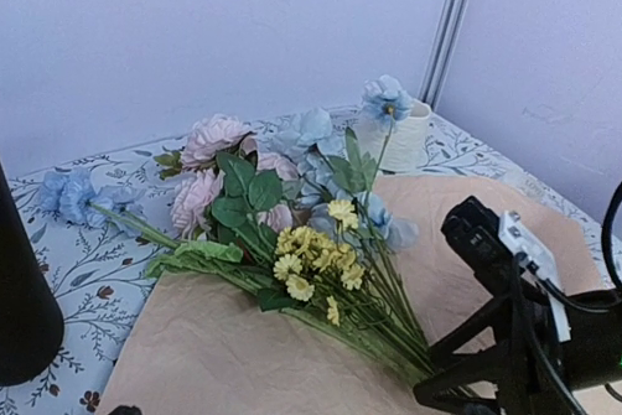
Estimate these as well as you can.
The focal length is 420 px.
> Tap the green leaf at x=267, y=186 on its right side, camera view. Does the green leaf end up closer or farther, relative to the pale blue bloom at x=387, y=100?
farther
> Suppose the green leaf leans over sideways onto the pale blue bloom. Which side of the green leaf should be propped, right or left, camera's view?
right
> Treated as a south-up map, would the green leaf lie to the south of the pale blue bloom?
no
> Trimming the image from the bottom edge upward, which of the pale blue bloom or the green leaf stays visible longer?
the pale blue bloom
